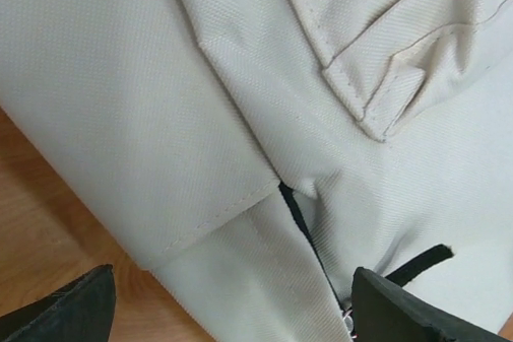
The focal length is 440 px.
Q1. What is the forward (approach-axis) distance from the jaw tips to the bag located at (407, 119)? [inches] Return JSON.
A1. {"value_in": 1.8}

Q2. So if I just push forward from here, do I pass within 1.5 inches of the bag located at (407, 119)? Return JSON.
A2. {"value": false}

